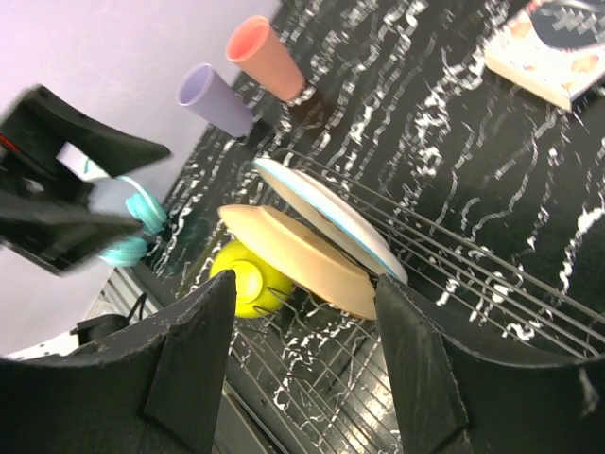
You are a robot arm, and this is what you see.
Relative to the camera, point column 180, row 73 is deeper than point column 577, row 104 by 35.9cm.
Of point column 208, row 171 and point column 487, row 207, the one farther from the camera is point column 208, row 171.
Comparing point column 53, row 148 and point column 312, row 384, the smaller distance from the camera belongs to point column 53, row 148.
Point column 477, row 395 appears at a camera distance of 5.8cm.
